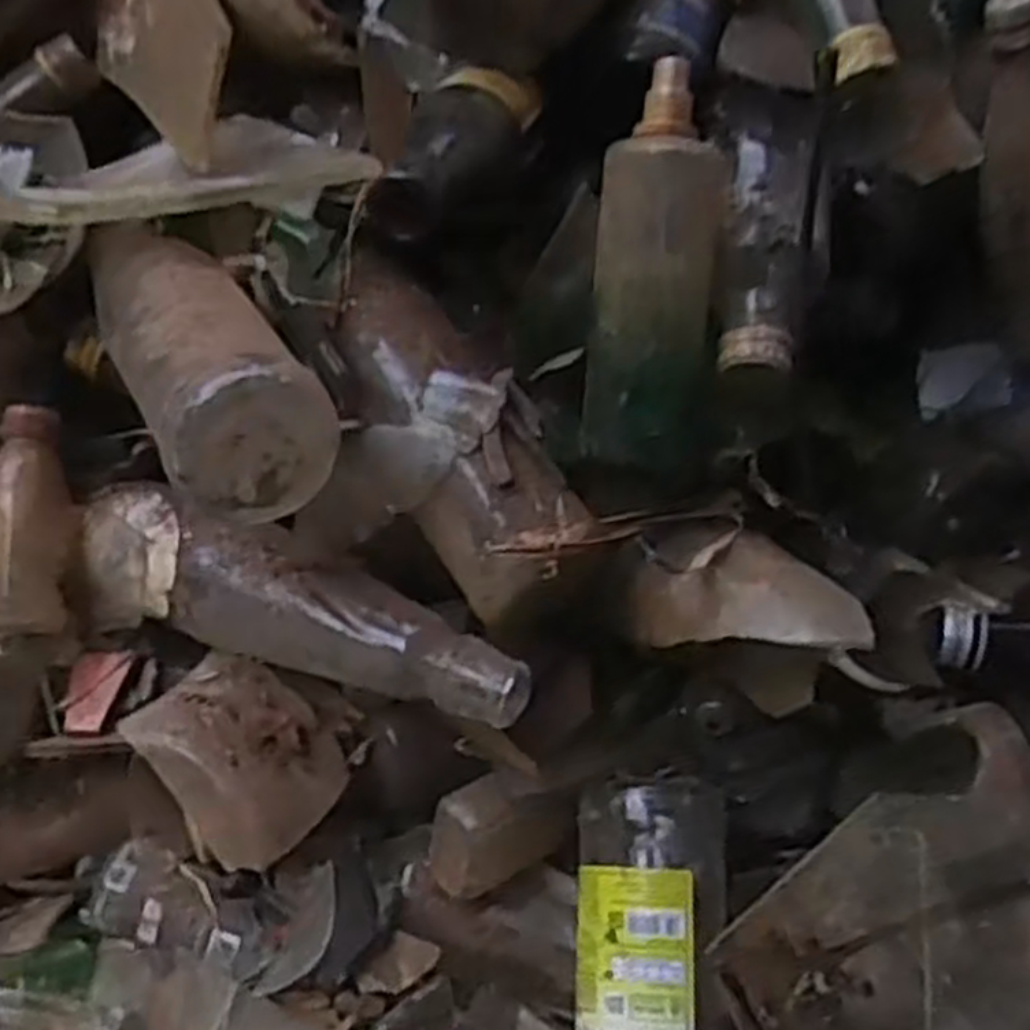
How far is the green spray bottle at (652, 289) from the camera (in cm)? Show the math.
Endpoints: (677, 57), (636, 469)
True size: about 15.6 cm
Size in the image = sqrt((677 - 636)^2 + (469 - 57)^2) = 414 px
Focal length: about 1080 px
Depth = focal length * true size / size in the image = 1080 * 15.6 / 414 = 40.7 cm
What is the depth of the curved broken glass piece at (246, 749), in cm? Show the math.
Endpoints: (178, 682), (301, 841)
True size: about 8.8 cm
Size in the image = sqrt((301 - 178)^2 + (841 - 682)^2) = 201 px
Depth = focal length * true size / size in the image = 1080 * 8.8 / 201 = 47.3 cm
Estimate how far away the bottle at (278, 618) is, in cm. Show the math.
Endpoints: (84, 561), (529, 670)
True size: about 19.9 cm
Size in the image = sqrt((529 - 84)^2 + (670 - 561)^2) = 458 px
Depth = focal length * true size / size in the image = 1080 * 19.9 / 458 = 46.9 cm
